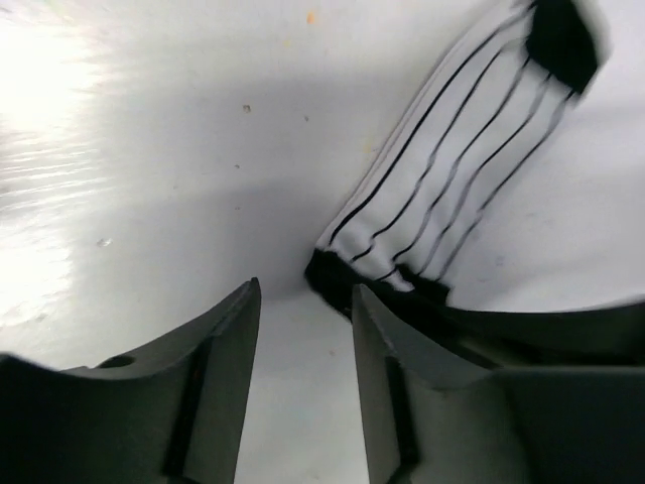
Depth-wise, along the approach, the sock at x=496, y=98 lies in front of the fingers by ten centimetres.
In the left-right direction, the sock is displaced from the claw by nine centimetres to the right.
